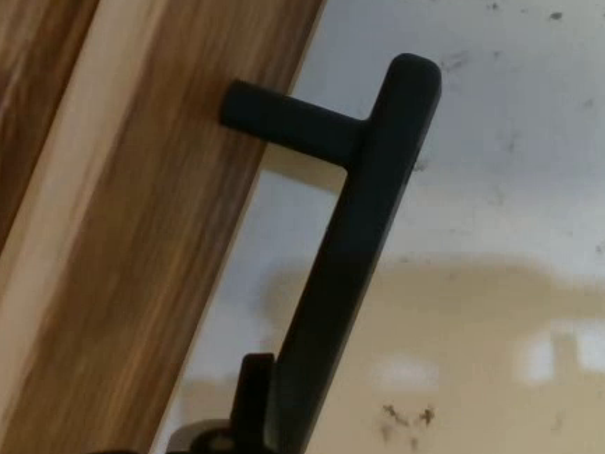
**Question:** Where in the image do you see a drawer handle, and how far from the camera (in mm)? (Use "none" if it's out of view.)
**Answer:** (x=347, y=257), 225 millimetres

